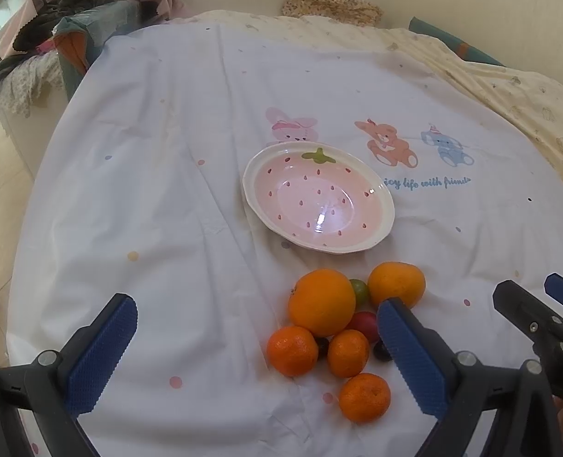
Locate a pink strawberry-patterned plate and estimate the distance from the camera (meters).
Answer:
(381, 202), 0.373 meters

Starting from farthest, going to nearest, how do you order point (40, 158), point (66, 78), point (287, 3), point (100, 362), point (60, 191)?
1. point (287, 3)
2. point (40, 158)
3. point (66, 78)
4. point (60, 191)
5. point (100, 362)

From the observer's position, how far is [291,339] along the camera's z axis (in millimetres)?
217

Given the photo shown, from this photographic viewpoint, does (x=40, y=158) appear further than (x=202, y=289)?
Yes

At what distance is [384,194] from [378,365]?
0.759 feet

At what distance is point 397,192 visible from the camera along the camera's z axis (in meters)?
0.402

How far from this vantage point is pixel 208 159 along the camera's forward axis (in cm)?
37.3

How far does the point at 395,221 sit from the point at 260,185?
0.187 m

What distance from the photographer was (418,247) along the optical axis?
34.0 centimetres

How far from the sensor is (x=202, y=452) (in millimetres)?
156

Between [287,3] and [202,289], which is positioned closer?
[202,289]

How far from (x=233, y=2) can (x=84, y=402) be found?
1.727 metres

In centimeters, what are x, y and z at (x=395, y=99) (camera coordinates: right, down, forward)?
(29.3, -31.9, 61.9)

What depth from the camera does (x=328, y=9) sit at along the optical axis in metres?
1.293

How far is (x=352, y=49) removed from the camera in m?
0.836

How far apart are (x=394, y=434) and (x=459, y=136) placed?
63.6cm

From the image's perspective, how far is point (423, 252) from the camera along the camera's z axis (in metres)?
0.335

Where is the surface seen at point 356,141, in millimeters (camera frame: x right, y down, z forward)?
(133, -149, 465)
